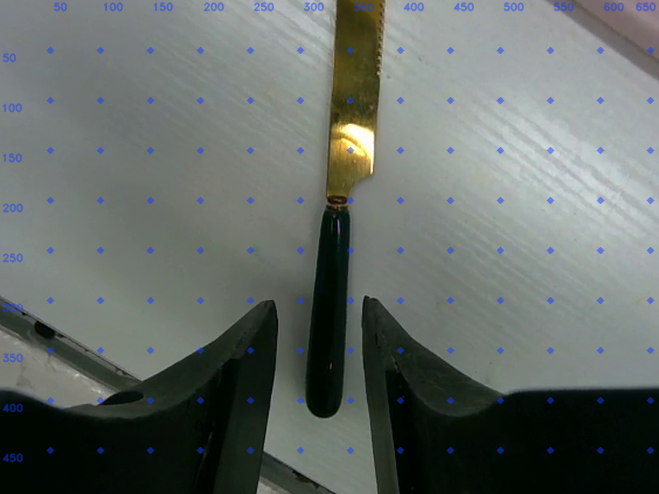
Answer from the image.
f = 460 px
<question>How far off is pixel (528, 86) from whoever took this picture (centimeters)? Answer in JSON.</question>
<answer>{"answer_cm": 15.2}</answer>
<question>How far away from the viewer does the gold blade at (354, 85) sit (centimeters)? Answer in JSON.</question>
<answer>{"answer_cm": 15.5}</answer>
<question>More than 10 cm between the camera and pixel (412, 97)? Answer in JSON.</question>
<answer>{"answer": true}</answer>
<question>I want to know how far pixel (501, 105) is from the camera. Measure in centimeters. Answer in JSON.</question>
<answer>{"answer_cm": 15.4}</answer>
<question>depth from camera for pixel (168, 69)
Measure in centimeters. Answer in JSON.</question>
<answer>{"answer_cm": 16.1}</answer>
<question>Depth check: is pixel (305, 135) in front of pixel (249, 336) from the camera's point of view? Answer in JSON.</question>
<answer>{"answer": false}</answer>
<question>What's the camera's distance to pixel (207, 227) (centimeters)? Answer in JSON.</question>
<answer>{"answer_cm": 17.4}</answer>
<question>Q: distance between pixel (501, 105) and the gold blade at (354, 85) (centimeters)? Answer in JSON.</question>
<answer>{"answer_cm": 5.0}</answer>
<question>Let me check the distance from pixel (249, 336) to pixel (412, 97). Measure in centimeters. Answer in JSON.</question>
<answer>{"answer_cm": 9.8}</answer>
